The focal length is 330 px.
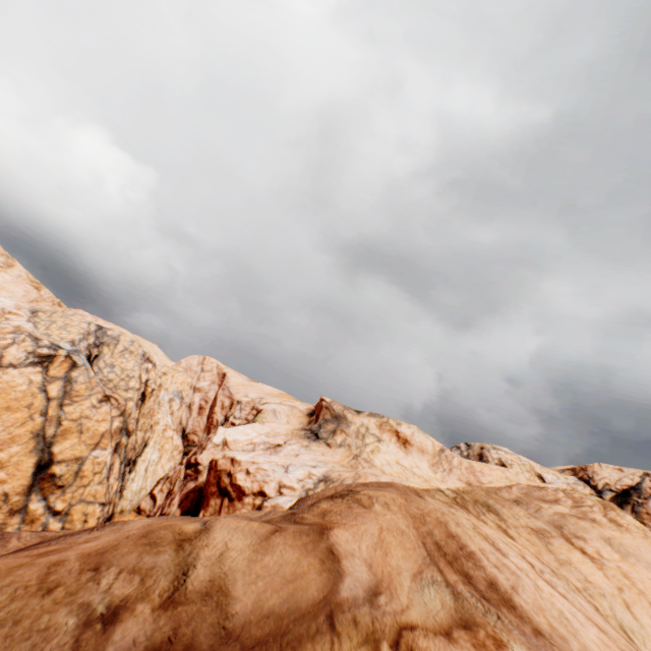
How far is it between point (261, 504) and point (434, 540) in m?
20.0

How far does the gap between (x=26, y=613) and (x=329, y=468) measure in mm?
25693

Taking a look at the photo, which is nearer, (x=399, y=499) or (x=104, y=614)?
(x=104, y=614)

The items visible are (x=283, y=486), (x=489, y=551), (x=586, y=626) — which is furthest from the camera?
(x=283, y=486)

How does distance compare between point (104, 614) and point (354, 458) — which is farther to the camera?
point (354, 458)

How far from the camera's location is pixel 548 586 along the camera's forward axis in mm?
5605

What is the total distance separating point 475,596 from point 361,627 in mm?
2183

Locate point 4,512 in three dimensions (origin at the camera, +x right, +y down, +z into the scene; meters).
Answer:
(-21.63, 12.58, 21.94)

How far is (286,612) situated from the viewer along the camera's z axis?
3.56 m

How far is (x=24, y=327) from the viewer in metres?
24.3

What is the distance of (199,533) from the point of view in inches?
182

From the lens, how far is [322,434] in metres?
35.8

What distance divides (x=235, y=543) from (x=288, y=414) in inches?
1441

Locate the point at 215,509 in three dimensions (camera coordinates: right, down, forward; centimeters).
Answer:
(-836, 1391, 2466)

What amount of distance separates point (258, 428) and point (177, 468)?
868 cm

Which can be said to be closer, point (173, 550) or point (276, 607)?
point (276, 607)

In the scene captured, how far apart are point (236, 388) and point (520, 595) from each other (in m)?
41.8

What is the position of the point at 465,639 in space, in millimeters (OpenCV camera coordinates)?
(1784, 4003, 4152)

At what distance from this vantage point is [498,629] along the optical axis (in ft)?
14.2

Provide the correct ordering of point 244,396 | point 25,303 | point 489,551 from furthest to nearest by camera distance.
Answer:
point 244,396
point 25,303
point 489,551

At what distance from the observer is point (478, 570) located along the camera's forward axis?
542cm

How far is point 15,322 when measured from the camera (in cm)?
2409

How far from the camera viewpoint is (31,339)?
79.4 ft
